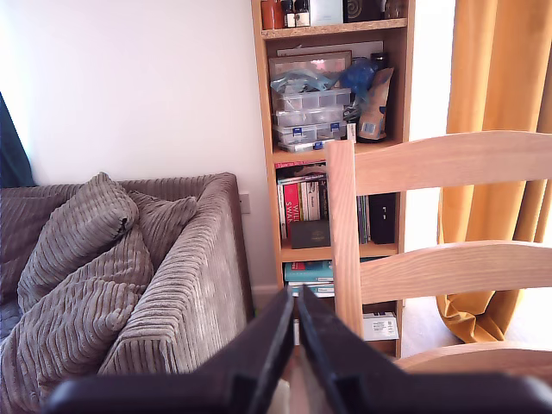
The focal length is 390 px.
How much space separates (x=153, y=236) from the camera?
102.4 centimetres

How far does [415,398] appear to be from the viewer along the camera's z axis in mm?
53

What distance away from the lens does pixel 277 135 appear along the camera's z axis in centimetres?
116.3

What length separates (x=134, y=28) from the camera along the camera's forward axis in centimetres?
120.7

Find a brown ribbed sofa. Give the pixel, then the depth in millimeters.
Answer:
(130,275), 868 millimeters

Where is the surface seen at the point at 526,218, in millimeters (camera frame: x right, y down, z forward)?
(686, 36, 1089)

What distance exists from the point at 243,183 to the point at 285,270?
34.9 cm

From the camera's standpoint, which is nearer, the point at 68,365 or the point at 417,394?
the point at 417,394

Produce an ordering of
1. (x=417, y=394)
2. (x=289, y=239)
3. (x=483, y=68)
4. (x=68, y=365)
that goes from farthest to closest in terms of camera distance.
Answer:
1. (x=289, y=239)
2. (x=483, y=68)
3. (x=68, y=365)
4. (x=417, y=394)

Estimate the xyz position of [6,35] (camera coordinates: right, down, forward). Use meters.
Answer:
(-0.856, -0.535, 1.222)

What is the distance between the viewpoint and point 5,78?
1.270 m

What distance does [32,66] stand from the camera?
4.127ft

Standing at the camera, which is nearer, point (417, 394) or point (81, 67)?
point (417, 394)

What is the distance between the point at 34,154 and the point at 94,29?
1.589ft

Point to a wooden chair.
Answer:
(432, 250)

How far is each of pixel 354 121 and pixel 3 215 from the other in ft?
3.722

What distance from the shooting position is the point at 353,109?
1.122 metres

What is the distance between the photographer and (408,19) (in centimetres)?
94.3

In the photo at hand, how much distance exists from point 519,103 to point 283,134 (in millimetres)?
599
